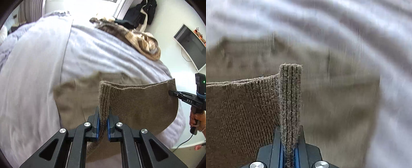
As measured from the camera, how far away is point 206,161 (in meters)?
0.144

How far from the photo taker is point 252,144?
0.471 feet

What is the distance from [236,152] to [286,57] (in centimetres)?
21.6

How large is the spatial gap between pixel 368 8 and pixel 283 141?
0.354 m

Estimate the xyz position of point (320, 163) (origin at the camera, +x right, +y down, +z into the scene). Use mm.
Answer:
(6, 37, 77)

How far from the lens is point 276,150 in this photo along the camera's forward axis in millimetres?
89

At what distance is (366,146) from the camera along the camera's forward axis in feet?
0.813

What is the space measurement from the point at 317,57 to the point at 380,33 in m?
0.136

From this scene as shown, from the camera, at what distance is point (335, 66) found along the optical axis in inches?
12.13

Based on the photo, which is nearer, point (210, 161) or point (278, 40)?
point (210, 161)

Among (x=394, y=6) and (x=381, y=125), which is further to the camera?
(x=394, y=6)

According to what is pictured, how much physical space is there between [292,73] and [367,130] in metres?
0.198

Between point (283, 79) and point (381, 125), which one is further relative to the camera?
point (381, 125)

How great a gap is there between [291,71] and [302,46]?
0.241 m

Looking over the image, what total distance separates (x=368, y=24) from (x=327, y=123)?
0.693ft

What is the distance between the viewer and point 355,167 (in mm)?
236

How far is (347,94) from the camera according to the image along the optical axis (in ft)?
0.927

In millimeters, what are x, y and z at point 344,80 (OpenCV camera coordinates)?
(59, -5, 293)

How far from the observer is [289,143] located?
3.88 inches

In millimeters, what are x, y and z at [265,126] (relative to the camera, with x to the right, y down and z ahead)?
(-36, 36, 144)

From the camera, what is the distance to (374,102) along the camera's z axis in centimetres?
27.4

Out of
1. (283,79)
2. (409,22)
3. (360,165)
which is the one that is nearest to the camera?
(283,79)

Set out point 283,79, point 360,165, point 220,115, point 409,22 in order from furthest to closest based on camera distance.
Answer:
point 409,22 → point 360,165 → point 220,115 → point 283,79
